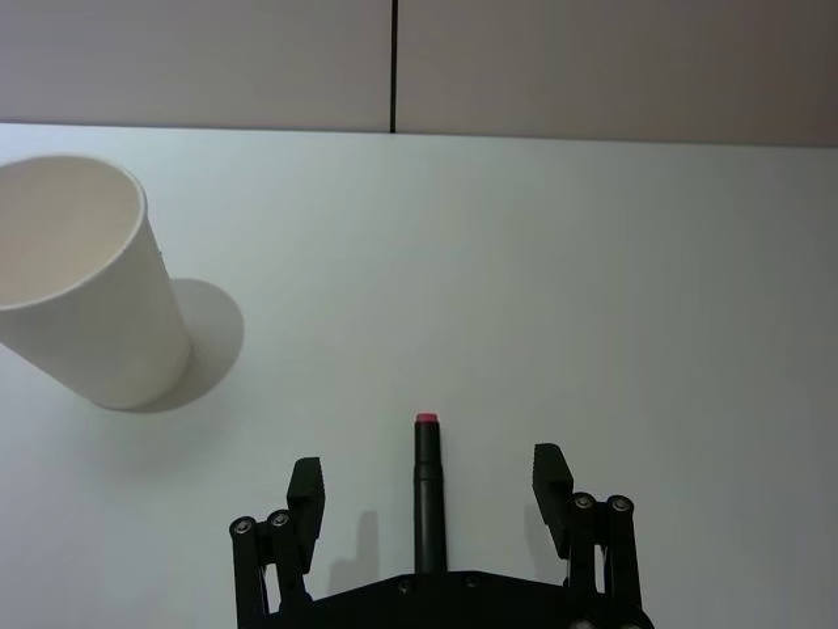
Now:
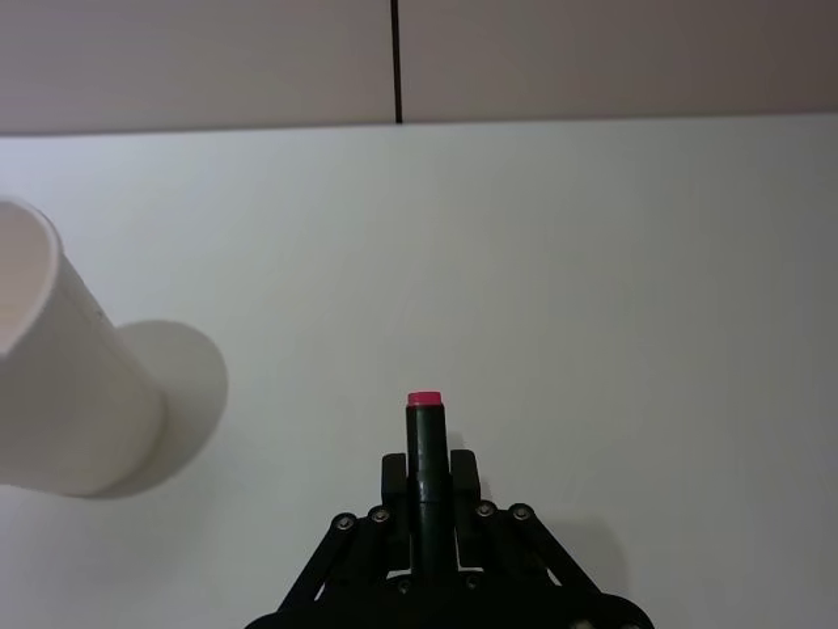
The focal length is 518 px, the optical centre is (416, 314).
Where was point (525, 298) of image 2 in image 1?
[495, 324]
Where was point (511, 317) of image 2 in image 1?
[483, 337]
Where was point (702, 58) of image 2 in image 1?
[634, 163]
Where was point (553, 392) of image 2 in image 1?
[511, 391]
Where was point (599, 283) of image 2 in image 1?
[550, 317]
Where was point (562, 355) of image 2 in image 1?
[520, 366]
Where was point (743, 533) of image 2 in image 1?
[646, 498]
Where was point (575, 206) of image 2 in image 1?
[535, 262]
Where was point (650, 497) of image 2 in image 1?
[579, 468]
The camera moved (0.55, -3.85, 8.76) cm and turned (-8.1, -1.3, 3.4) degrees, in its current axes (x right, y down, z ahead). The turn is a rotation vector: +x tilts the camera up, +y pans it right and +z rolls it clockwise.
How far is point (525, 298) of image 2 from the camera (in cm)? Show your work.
In image 1: (495, 324)
Lens distortion: small
Corrected for the turn = (495, 324) rotated by (8.1, 1.3, -3.4) degrees = (506, 245)
Shift in y = 245 - 298 = -53 px
Pixels from centre = 245 - 314 = -69 px
Depth = (focal length * move down - pixels from centre * move ahead) / shift = (518 * (-3.85) - (-69) * 8.76) / (-53) = (-1994.3 - (-604.44)) / (-53) = -1389.86 / (-53) = 26.2 cm
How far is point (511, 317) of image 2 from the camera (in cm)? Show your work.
In image 1: (483, 337)
Lens distortion: small
Corrected for the turn = (483, 337) rotated by (8.1, 1.3, -3.4) degrees = (494, 259)
Shift in y = 259 - 317 = -58 px
Pixels from centre = 259 - 314 = -55 px
Depth = (focal length * move down - pixels from centre * move ahead) / shift = (518 * (-3.85) - (-55) * 8.76) / (-58) = (-1994.3 - (-481.8)) / (-58) = -1512.5 / (-58) = 26.1 cm
